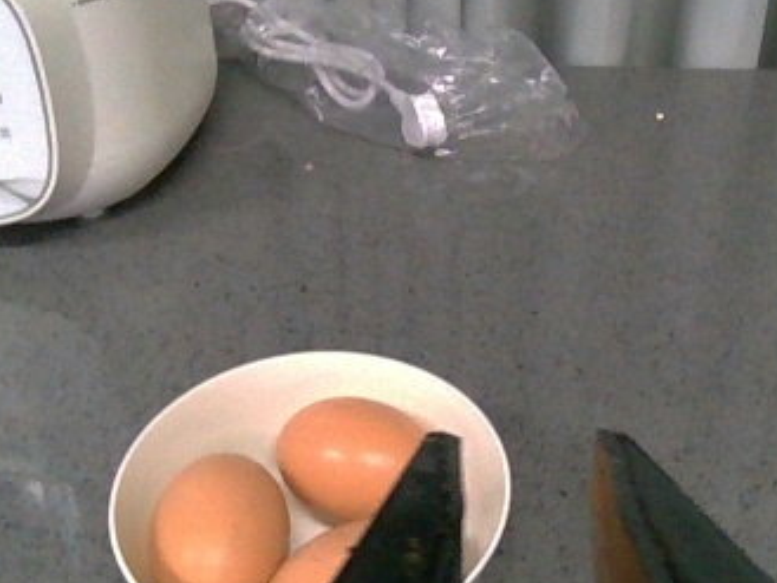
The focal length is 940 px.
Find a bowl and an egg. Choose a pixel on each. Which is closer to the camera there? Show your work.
Bowl: at (242, 407), depth ≈ 32.6 cm
Egg: at (220, 541), depth ≈ 27.3 cm
Depths: 27.3 < 32.6
Answer: egg
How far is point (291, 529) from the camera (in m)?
0.316
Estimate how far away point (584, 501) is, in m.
0.340
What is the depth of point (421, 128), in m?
0.566
